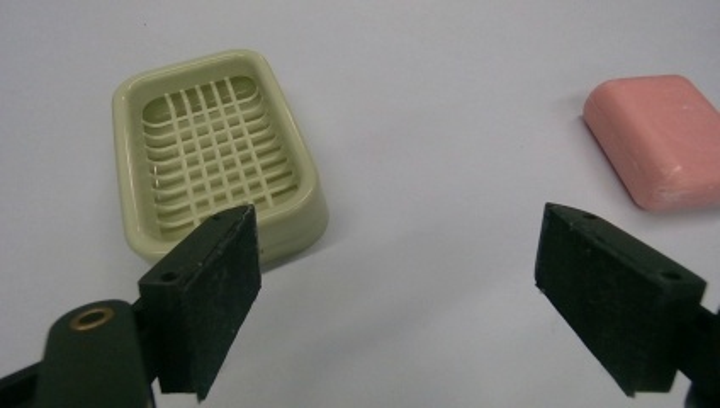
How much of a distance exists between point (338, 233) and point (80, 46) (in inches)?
9.77

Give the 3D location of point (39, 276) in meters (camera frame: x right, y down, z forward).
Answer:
(-0.153, 0.034, 0.175)

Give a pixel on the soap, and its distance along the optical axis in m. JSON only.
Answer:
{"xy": [659, 141], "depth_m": 0.182}

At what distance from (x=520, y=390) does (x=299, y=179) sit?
0.421 feet

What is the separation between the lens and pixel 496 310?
0.541ft

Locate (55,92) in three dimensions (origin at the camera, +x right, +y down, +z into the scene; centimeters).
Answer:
(-20.3, -7.4, 24.3)

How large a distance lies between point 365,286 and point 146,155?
0.128 metres

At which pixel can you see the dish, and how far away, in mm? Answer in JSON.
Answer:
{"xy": [211, 148], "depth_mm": 195}

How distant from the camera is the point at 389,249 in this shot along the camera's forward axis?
0.181 m

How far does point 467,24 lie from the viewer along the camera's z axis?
278 mm

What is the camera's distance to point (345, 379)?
0.150 meters

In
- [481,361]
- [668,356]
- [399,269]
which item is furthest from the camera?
[399,269]

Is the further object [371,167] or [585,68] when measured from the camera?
[585,68]

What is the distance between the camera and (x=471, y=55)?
0.259 metres

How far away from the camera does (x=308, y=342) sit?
158 mm

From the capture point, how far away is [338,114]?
0.230m

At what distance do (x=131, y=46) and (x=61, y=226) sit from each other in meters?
0.150

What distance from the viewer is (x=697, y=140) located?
18.2cm

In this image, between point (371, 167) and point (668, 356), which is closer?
point (668, 356)
